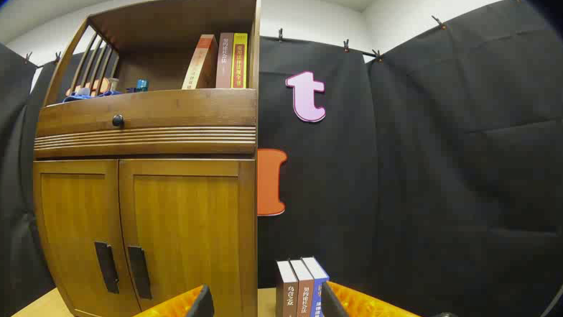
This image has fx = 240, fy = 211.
[request] Estimate the camera's range to the surface at (89, 189). Give it in inches. Tell me briefly.
[reply] 14.5 inches or so.
[request] How far is the surface at (385, 170) located from the dark vertical handle near (107, 267) in inches? Answer in a sentence.
[reply] It's about 48.0 inches.
[request] What's the depth of the dark vertical handle near (107, 267) in this frame in inches? Tell me briefly.
[reply] Close to 13.1 inches.
[request] Estimate the camera's range to the wooden shoe cabinet near (149, 203). Give it in inches. Tell me briefly.
[reply] About 15.9 inches.
[request] Which is more close to camera, the surface at (129, 77) or the surface at (385, 170)? Answer in a sentence.
[reply] The closer one is the surface at (129, 77).
[request] How far does the surface at (128, 261) lie from the point of view of this shot in inches? Tell me briefly.
[reply] About 14.7 inches from the camera.
[request] distance from camera to the surface at (328, 273) in inches? Tell me briefly.
[reply] Roughly 39.4 inches from the viewpoint.
[request] how far away is the surface at (227, 308) from the camera in this shot
Give it in inches. Tell me briefly.
[reply] Approximately 16.2 inches.
